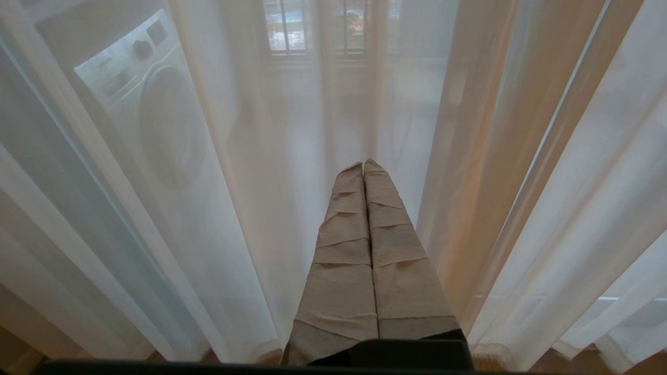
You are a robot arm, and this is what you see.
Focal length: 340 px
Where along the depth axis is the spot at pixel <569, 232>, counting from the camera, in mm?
Its depth is about 631 millimetres.

